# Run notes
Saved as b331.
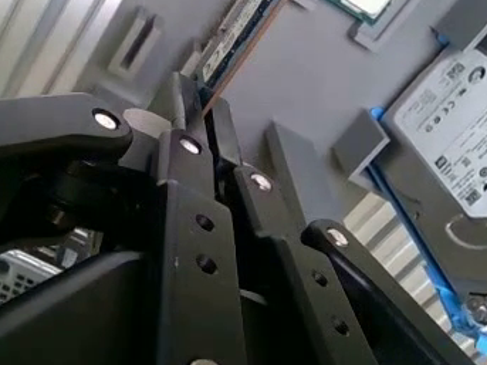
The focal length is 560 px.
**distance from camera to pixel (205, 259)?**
85 mm

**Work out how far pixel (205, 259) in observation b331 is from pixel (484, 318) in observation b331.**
202 mm

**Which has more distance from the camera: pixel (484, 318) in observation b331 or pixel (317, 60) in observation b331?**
Pixel (317, 60) in observation b331

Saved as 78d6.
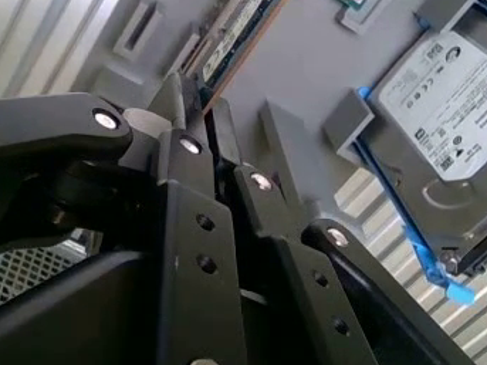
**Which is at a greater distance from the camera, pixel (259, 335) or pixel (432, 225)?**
Pixel (432, 225)

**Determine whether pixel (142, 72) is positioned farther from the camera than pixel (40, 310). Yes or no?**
Yes

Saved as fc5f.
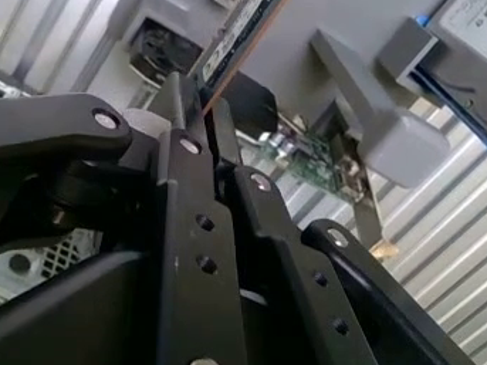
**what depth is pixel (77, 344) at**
68 mm

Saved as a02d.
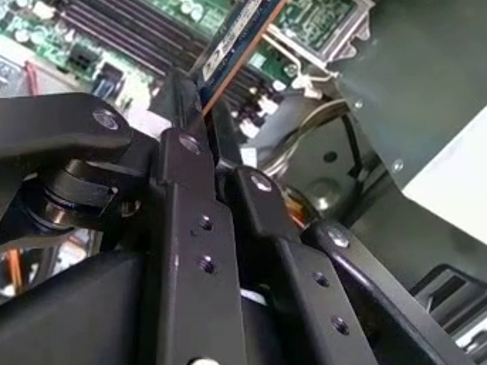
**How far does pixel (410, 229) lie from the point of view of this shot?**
379 mm

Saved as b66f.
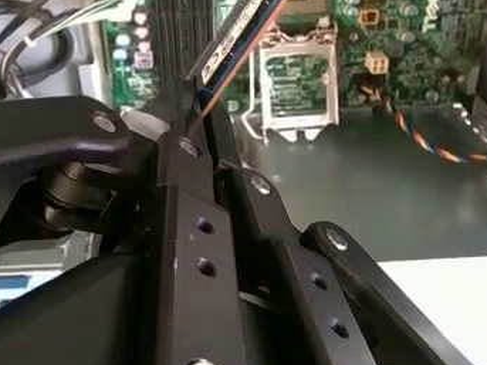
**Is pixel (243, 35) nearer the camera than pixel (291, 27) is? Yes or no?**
Yes

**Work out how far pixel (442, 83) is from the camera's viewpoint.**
382 mm

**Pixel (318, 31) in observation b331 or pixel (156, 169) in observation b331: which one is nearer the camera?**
Pixel (156, 169) in observation b331

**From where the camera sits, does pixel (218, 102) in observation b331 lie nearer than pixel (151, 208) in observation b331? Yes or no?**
No

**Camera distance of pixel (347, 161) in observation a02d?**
421 mm

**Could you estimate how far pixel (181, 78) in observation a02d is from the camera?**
151 mm

